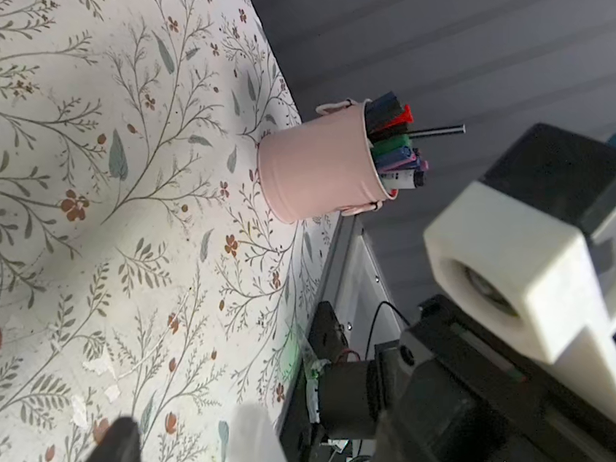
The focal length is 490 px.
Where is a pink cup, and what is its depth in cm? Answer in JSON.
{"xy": [319, 175], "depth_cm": 46.3}
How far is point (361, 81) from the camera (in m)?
0.64
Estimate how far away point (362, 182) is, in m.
0.45
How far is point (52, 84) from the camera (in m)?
0.29
